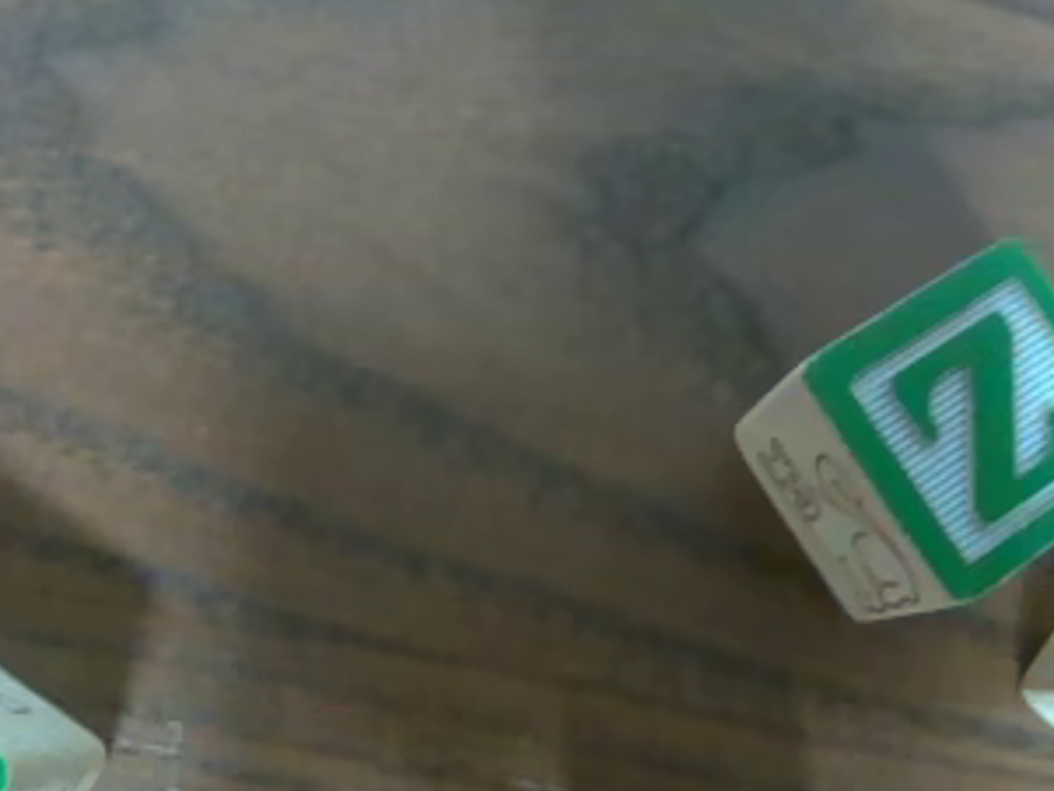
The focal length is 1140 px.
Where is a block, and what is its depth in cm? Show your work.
Location: (950, 439)
Edges: (868, 323), (1027, 562)
Size in pixels = sqrt((1027 - 868)**2 + (562 - 323)**2) = 287 px
True size ~ 3.0 cm
Distance = focal length * true size / size in pixels = 1140 * 3.0 / 287 = 11.9 cm
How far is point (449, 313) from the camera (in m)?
0.145
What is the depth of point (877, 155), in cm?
15.4
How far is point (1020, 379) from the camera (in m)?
0.120
